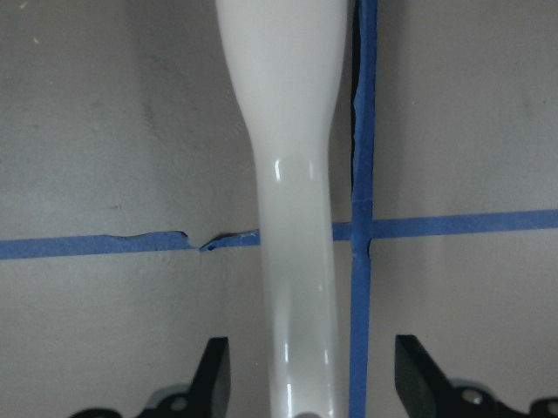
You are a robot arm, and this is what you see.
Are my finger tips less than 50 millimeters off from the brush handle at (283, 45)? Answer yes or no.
no
